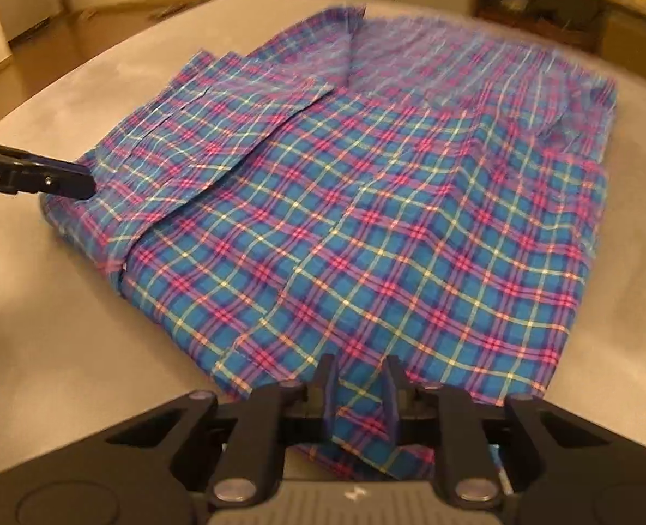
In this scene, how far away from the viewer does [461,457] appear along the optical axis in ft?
0.20

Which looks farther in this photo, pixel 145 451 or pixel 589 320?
pixel 589 320

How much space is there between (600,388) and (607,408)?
11mm

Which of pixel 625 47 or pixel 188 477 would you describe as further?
pixel 625 47

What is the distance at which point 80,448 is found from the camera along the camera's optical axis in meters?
0.06

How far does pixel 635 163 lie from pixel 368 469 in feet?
1.14

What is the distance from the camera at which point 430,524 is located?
0.05 metres

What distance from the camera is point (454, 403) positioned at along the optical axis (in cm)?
8.4

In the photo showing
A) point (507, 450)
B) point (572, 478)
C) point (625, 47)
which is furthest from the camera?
point (625, 47)

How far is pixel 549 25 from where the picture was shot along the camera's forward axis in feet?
3.81

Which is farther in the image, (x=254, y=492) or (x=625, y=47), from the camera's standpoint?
(x=625, y=47)

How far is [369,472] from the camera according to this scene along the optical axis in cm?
14.2

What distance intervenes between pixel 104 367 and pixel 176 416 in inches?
6.03

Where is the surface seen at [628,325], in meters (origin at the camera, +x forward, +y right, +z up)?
(0.181, 0.171, -0.034)

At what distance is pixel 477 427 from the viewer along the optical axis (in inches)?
2.84

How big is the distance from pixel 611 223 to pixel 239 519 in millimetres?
288

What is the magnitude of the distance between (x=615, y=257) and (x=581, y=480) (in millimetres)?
220

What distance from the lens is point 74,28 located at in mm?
3226

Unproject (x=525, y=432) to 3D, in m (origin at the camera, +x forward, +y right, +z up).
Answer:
(0.068, 0.039, -0.033)

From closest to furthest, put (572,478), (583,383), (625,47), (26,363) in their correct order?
(572,478)
(583,383)
(26,363)
(625,47)

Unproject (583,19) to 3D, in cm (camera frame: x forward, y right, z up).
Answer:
(108.1, 93.6, 91.8)

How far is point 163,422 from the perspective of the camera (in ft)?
0.26

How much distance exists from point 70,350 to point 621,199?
1.305 ft
